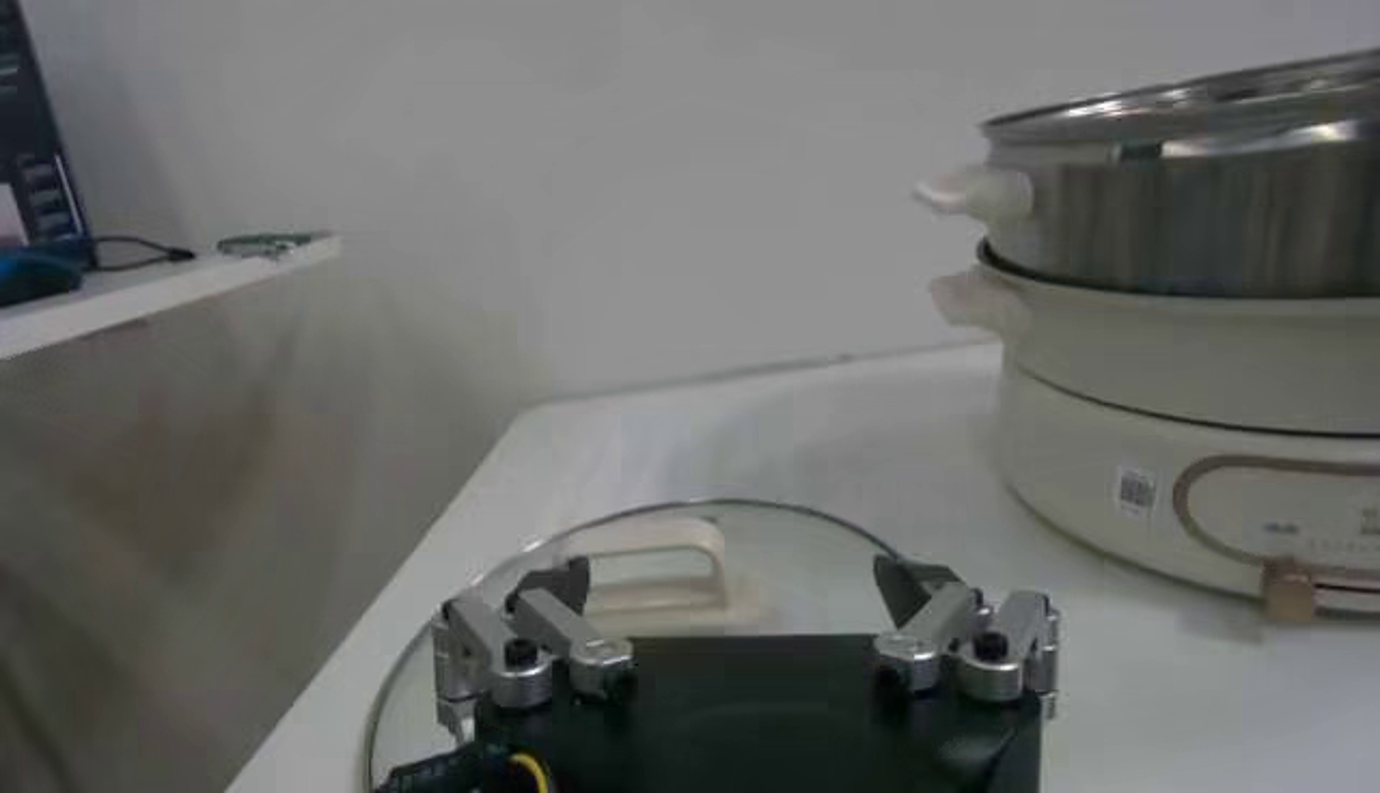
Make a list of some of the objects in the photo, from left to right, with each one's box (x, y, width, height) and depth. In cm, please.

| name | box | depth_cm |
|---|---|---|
| clear glass lid | [364, 500, 533, 289] | 32.9 |
| stainless steel steamer pot | [919, 50, 461, 247] | 25.6 |
| white electric cooker | [919, 52, 461, 569] | 28.8 |

